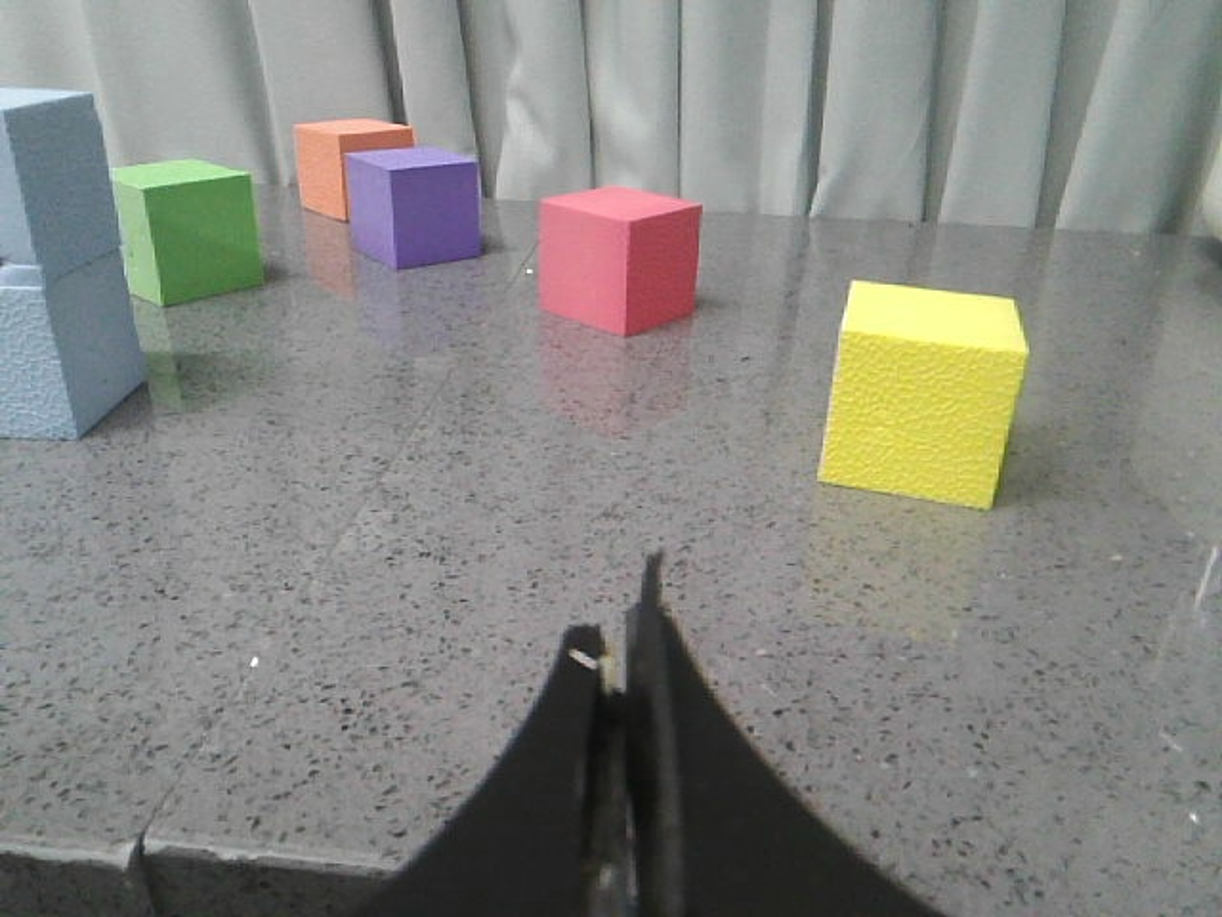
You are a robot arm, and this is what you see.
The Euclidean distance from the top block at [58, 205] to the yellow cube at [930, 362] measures 31.1 centimeters.
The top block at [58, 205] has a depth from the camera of 34.0 centimeters.
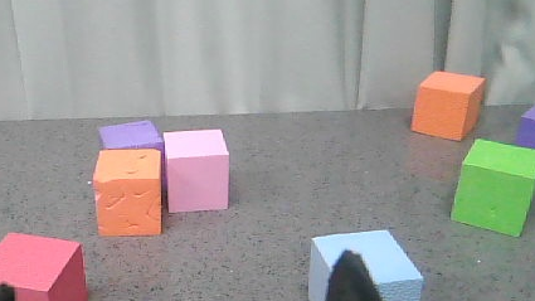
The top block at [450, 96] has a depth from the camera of 72.0 centimeters.
